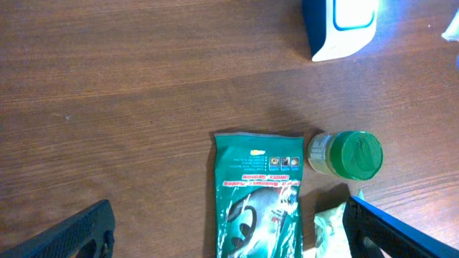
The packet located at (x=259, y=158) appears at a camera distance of 340 millimeters.
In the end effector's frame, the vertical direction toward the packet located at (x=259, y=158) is down.
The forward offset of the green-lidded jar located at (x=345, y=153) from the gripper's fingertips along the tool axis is 185 millimeters.
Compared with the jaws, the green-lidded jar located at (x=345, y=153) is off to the right.
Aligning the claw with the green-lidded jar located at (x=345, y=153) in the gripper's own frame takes 149 millimeters right and 88 millimeters down.
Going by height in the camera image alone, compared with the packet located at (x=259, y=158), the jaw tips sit lower.
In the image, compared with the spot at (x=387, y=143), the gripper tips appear lower.
